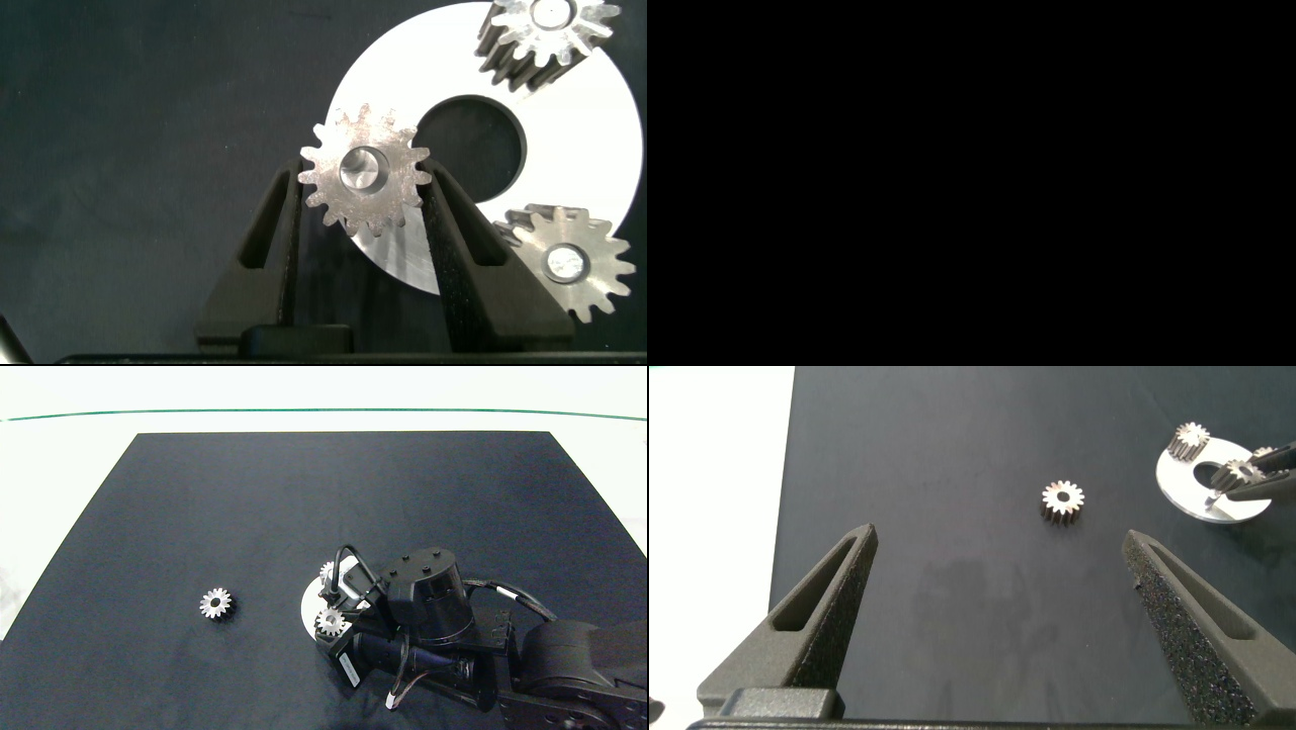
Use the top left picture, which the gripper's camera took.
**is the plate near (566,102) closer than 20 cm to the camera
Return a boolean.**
True

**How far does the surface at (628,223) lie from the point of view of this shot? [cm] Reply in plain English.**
The range from the camera to the surface at (628,223) is 14.1 cm.

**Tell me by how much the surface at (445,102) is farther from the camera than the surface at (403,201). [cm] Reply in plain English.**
The depth gap between the surface at (403,201) and the farther surface at (445,102) is 5.8 cm.

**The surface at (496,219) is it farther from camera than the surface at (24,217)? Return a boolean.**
False

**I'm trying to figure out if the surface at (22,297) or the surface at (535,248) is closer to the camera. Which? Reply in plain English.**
Measured from the camera, the closer of the surface at (22,297) and the surface at (535,248) is the surface at (535,248).

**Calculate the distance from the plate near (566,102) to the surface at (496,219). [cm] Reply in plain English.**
Measured point to point, the plate near (566,102) and the surface at (496,219) are 6.0 cm apart.

